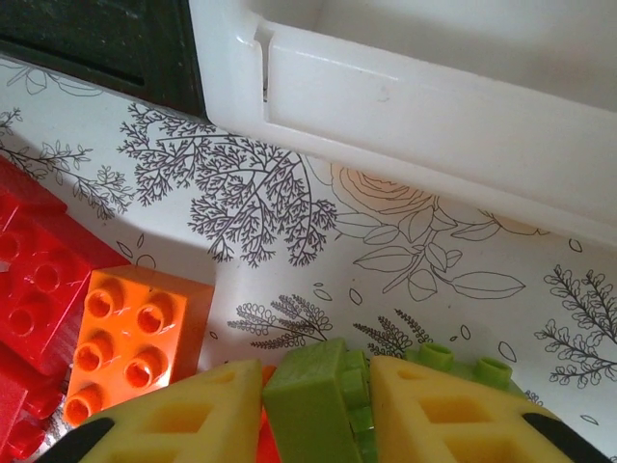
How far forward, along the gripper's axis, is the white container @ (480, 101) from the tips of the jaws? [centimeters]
0.6 centimeters.
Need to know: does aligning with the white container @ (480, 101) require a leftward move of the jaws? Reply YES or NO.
NO.
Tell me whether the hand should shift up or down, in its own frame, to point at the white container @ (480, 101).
Up.
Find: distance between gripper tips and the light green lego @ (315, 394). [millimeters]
6 millimeters.
